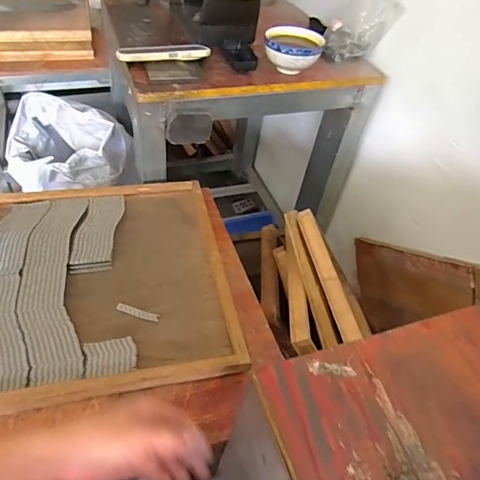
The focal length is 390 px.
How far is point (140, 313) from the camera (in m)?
0.60
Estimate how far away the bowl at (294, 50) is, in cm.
75.3
